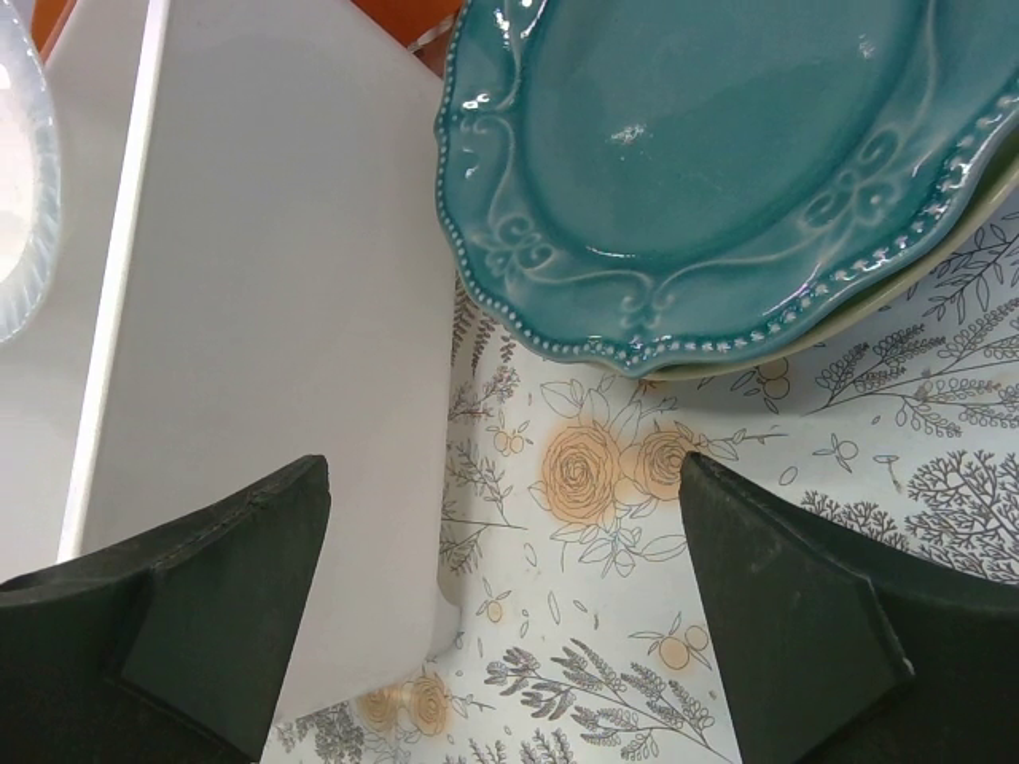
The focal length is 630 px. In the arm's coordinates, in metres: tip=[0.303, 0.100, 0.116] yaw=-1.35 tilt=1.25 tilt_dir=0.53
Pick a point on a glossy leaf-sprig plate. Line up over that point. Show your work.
Glossy leaf-sprig plate: pixel (677, 175)
Where the gripper would land: (704, 497)
Offset right in the picture ≈ 0.026 m, ignoring height (the point only appears left of the landing spot because of the viewpoint)
Offset up in the picture ≈ 0.092 m
Picture right, in the arm's axes = (cos(yaw), sin(yaw)) = (cos(-1.35), sin(-1.35)) = (0.219, -0.976)
Picture up, in the arm's axes = (-sin(yaw), cos(yaw)) = (0.976, 0.219)
Move = offset right × picture right + offset up × picture up = 0.026 × (0.219, -0.976) + 0.092 × (0.976, 0.219) = (0.095, -0.005) m
Goal = tip + move = (0.303, 0.100) + (0.095, -0.005) = (0.398, 0.095) m
Distance to move = √(0.095² + (-0.005)²) = 0.095 m
Lined up already (within 0.02 m)? 0.095 ≥ 0.02, so no
